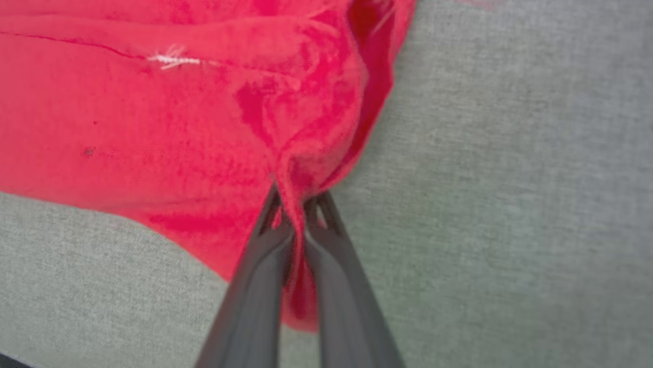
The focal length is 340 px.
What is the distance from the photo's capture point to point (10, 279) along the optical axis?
0.153 m

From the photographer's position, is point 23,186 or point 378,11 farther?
point 23,186

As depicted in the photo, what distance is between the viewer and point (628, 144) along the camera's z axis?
0.120 m

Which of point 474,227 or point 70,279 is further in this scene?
point 70,279

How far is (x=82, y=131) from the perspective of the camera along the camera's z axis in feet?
0.452

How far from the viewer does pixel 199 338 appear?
0.143 m

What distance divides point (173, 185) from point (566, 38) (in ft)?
0.517

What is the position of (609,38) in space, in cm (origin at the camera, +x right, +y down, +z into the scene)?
(9.9, -5.1, 11.9)

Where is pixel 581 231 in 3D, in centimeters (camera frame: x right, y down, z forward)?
(8.8, 1.6, 12.2)

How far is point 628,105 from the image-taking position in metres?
0.119

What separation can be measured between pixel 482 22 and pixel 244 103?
0.093m

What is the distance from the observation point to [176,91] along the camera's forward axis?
0.437ft

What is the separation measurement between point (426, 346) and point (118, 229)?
13.5 cm

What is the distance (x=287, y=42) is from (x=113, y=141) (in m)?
0.087

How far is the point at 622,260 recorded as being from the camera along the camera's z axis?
0.399 feet

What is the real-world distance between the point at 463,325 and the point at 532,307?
0.025 metres

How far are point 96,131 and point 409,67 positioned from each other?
0.441ft

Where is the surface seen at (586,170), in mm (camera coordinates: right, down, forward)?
(89, -5, 121)

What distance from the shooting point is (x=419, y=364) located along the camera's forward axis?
131 millimetres

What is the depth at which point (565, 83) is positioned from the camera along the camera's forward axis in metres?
0.120
